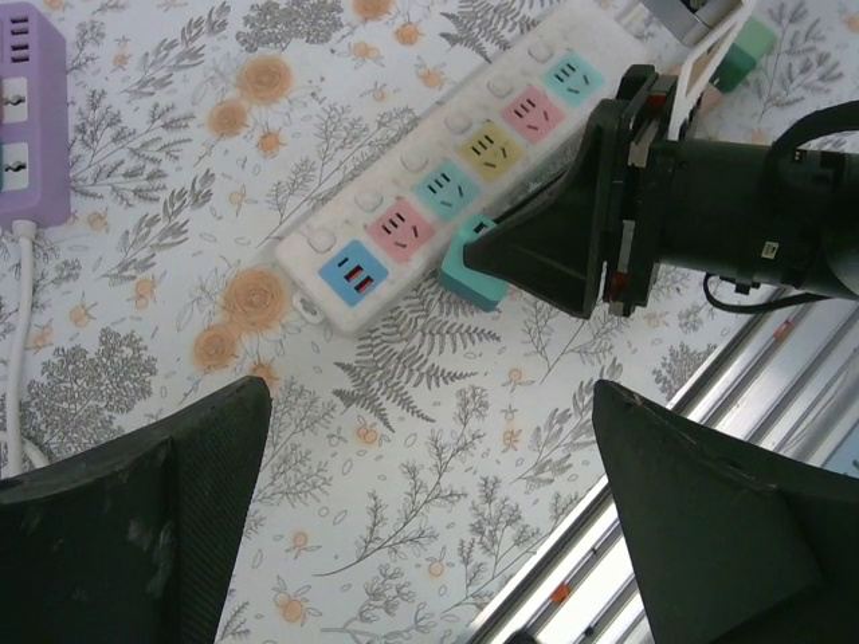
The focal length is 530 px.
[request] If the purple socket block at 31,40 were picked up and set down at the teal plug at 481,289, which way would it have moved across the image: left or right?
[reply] right
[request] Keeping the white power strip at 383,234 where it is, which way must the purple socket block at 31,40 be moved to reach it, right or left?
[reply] right
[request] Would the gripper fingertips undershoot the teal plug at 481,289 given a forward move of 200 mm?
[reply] no
